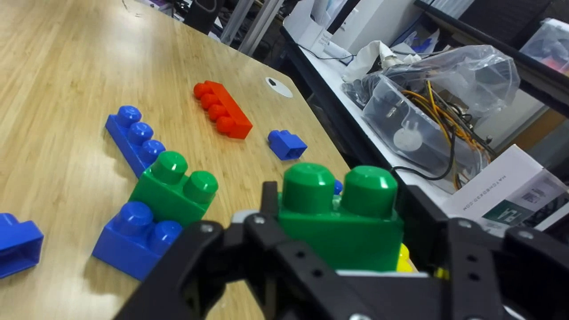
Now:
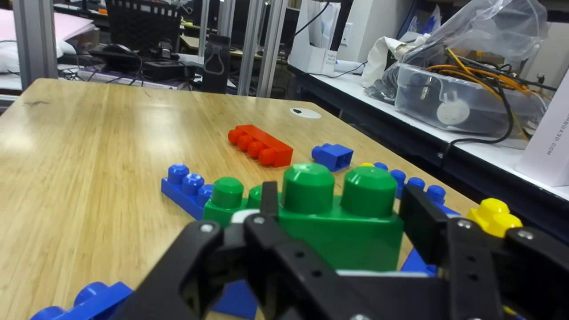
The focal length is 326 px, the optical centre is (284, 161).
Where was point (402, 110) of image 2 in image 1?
[367, 118]
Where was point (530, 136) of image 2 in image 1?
[460, 182]
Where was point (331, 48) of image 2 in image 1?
[329, 29]
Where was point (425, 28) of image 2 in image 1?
[419, 45]
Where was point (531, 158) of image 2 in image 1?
[449, 208]
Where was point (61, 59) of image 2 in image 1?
out of view
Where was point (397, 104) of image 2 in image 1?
[365, 111]
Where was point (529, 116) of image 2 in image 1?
[466, 166]
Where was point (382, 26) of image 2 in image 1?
[383, 28]
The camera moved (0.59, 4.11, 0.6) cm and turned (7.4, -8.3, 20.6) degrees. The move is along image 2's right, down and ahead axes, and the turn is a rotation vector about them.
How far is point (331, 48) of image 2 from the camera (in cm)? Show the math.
Same point in image 1: (329, 29)
Lens distortion: small
With the camera's turn undone = (329, 29) rotated by (-7.4, 8.3, -20.6) degrees = (333, 58)
Disparity in y = 58 - 48 = 10 px
Pixels from centre = 58 - 161 = -103 px
Depth = (focal length × move down - pixels from centre × move ahead) / disparity = (326 × 4.11 - (-103) × 0.6) / 10 = (1339.86 - (-61.8)) / 10 = 1401.66 / 10 = 140.2 cm
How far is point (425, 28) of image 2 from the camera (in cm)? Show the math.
Same point in image 1: (419, 45)
Lens distortion: small
With the camera's turn undone = (419, 45) rotated by (-7.4, 8.3, -20.6) degrees = (425, 36)
Disparity in y = 36 - 28 = 8 px, too small to triangulate
Estimated depth ≈ 167.8 cm
